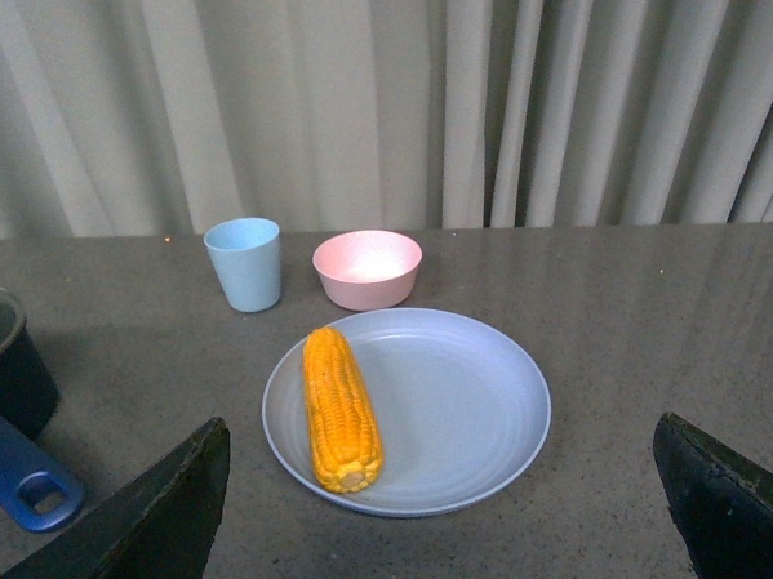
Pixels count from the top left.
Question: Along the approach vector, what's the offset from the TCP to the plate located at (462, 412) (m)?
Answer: About 0.241m.

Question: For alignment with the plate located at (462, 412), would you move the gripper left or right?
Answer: Right.

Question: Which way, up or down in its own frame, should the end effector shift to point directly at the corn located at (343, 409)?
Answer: It's down in the gripper's frame.

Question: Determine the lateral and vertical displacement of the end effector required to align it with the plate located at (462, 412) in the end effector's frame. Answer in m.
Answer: Go 0.043m right and 0.204m down.

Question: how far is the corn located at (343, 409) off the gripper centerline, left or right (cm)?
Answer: Looks like 4.6cm left.

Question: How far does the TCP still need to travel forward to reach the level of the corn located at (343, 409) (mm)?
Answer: 201mm more.

